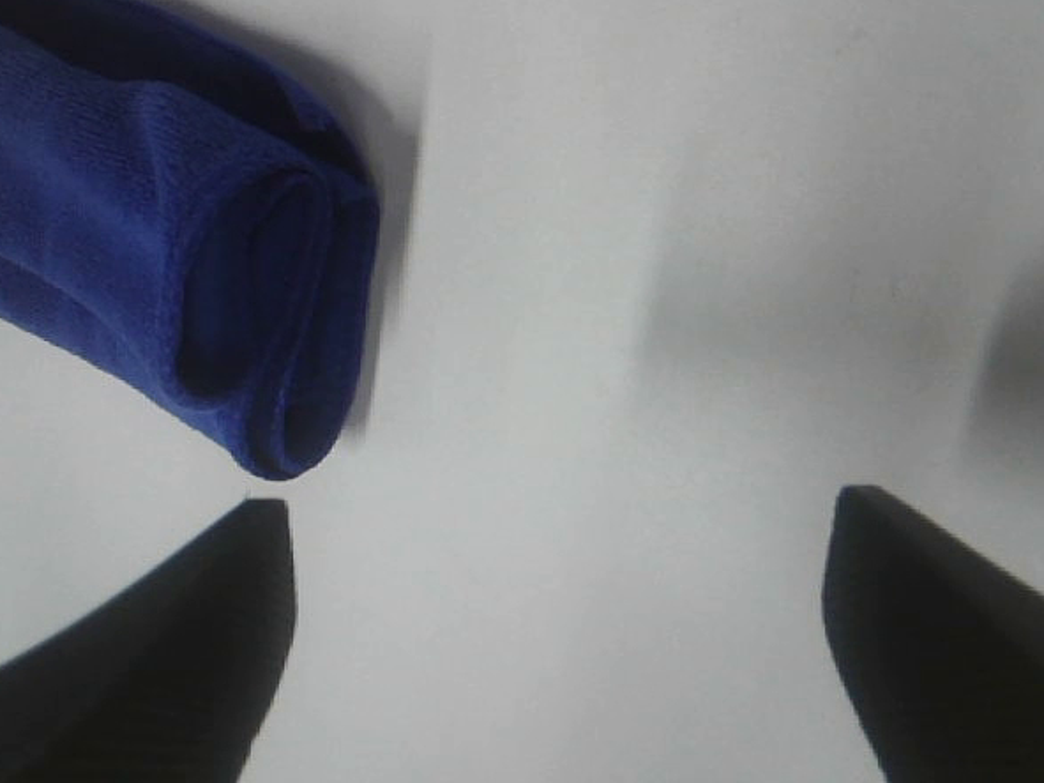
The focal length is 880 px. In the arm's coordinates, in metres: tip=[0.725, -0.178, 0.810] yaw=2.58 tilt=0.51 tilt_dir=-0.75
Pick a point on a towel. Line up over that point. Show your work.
Towel: at (182, 204)
Going straight down, the gripper lands at: (698, 416)
Gap right in the picture ≈ -0.091 m
Gap up in the picture ≈ 0.040 m
Picture right, in the arm's axes = (cos(yaw), sin(yaw)) = (cos(2.58), sin(2.58)) = (-0.846, 0.533)
Picture up, in the arm's axes = (-sin(yaw), cos(yaw)) = (-0.533, -0.846)
Move = gap right * picture right + gap up * picture up = -0.091 * (-0.846, 0.533) + 0.040 * (-0.533, -0.846) = (0.056, -0.082) m
Target = tip + move = (0.725, -0.178) + (0.056, -0.082) = (0.781, -0.260) m
Length of the move = sqrt(0.056^2 + (-0.082)^2) = 0.099 m
Lined up before the move (within 0.02 m)? 0.099 >= 0.02, so no
